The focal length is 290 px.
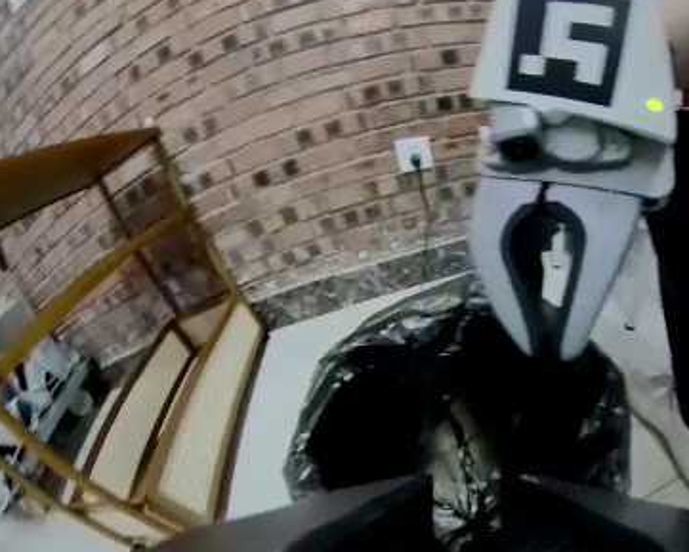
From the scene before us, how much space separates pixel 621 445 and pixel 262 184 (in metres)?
0.910

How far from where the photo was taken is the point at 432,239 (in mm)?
881

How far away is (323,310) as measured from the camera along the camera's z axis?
986 mm

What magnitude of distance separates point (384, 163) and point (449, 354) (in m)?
0.669

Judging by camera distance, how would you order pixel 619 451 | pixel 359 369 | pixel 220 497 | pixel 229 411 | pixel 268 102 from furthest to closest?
pixel 268 102, pixel 229 411, pixel 220 497, pixel 359 369, pixel 619 451

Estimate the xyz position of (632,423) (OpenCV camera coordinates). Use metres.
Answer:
(0.465, 0.237, 0.275)

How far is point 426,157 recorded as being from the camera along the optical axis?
2.547ft

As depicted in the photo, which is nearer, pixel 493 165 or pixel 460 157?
pixel 493 165

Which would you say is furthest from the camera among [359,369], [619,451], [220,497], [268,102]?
[268,102]

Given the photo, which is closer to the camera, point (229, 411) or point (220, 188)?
point (229, 411)

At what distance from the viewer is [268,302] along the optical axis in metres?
0.987

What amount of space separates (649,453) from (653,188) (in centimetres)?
47.1

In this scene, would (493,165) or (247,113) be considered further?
(247,113)

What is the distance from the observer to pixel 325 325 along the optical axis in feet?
3.043

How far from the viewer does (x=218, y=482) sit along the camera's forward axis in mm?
506

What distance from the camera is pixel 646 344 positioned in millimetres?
376

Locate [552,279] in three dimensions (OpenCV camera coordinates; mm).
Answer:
(593, -12, 698)

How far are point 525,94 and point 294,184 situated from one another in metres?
0.783

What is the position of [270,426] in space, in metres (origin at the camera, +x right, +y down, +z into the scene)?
(-0.191, 0.336, 0.643)

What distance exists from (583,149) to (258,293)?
97.4 cm

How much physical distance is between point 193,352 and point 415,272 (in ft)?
2.608

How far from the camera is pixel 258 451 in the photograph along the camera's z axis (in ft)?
1.938

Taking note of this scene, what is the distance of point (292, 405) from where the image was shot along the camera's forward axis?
67.4 centimetres
